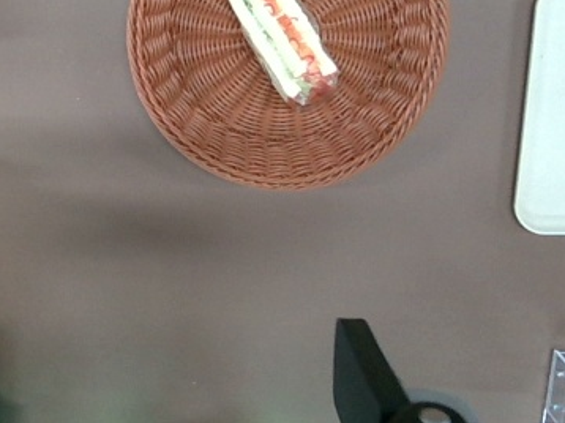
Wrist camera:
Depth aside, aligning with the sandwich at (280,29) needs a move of 8 cm to the right and 8 cm up.
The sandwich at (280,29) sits 52 cm from the camera.
